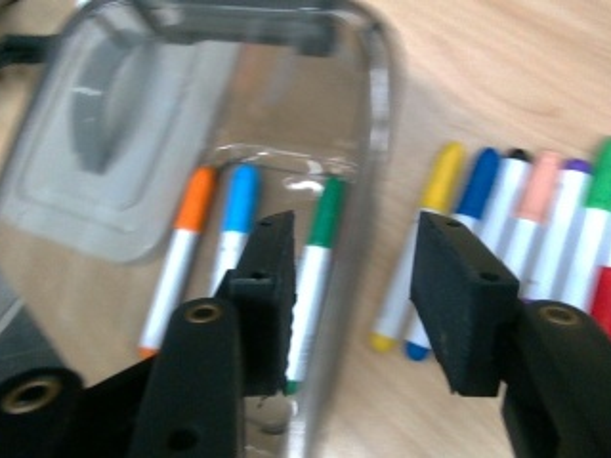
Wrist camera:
**How far does pixel (249, 313) lie from the point of view of this shot? Round it.**
around 0.08 m

**How far does pixel (60, 195) lie from the point of view of this shot? Round it.**
around 0.23 m

**How far does pixel (453, 178) lie from the point of view of this shot? Round it.**
around 0.25 m

**How far does pixel (54, 205) lie from the point of view of this shot? Round it.**
around 0.22 m

**How far does pixel (407, 430) lie from the point of view of this shot? Round it.**
around 0.24 m

**How far does pixel (205, 193) lie from the point of view of this shot? Round it.**
around 0.29 m

